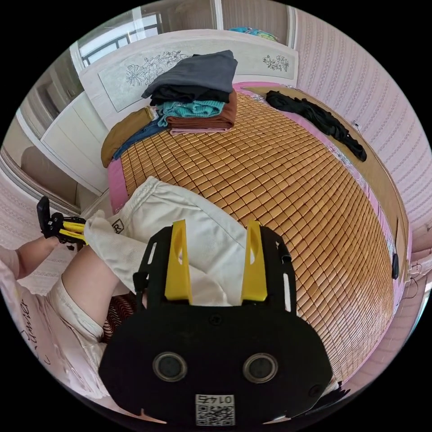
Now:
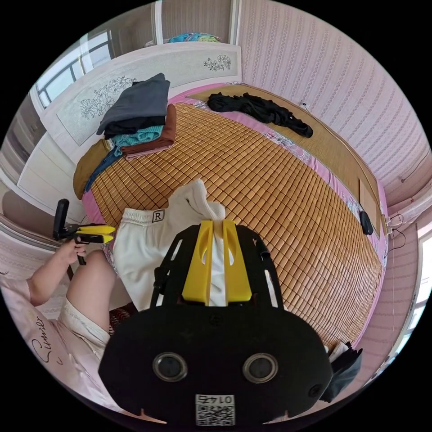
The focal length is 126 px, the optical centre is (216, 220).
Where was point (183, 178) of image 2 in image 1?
[240, 169]
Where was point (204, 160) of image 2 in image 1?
[266, 155]
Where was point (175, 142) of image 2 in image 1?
[233, 127]
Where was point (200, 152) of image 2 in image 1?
[262, 145]
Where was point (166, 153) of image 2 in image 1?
[221, 136]
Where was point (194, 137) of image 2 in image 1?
[254, 128]
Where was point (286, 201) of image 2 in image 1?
[346, 227]
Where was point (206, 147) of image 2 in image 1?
[269, 142]
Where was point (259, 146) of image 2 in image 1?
[322, 157]
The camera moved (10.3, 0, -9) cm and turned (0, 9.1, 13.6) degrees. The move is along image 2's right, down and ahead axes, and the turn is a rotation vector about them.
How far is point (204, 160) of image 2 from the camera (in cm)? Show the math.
In image 1: (266, 155)
Lens distortion: too large to triangulate
Depth by eye ≈ 47.9 cm
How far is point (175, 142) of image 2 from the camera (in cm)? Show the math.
In image 1: (233, 127)
Lens distortion: too large to triangulate
Depth by eye ≈ 51.4 cm
